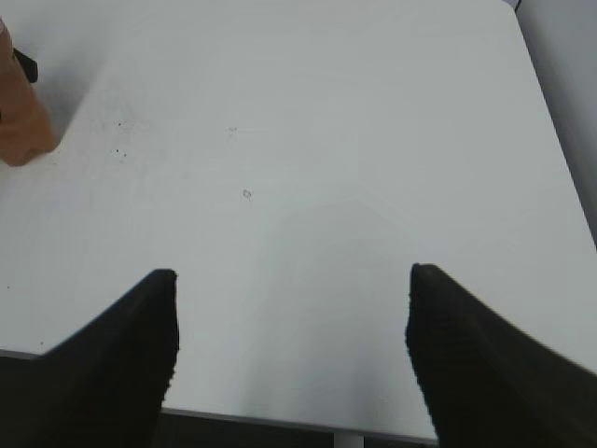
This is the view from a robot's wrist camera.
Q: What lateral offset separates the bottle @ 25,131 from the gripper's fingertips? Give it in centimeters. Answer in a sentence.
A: Relative to the jaws, the side-to-side position of the bottle @ 25,131 is 22.1 centimeters left.
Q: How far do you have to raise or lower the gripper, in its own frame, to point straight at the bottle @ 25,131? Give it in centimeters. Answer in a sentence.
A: In gripper coordinates, the vertical correction needed to align with the bottle @ 25,131 is 2.9 centimeters down.
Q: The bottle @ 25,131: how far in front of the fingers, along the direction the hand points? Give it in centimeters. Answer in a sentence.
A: The forward distance from the fingertips along the gripper's axis to the bottle @ 25,131 is 28.4 centimeters.
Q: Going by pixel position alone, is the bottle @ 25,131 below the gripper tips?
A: No.
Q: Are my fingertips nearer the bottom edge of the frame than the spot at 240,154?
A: Yes.
